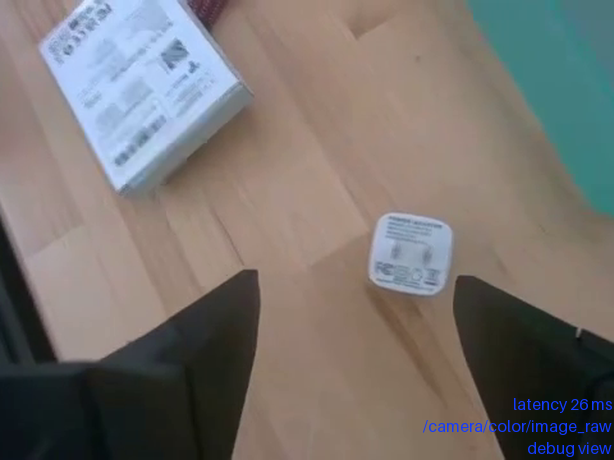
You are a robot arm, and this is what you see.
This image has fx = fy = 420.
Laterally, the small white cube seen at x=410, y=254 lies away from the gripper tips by 0.023 metres to the right.
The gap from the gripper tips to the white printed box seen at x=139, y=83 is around 0.181 metres.
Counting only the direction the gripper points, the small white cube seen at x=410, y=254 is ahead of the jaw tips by 0.063 metres.
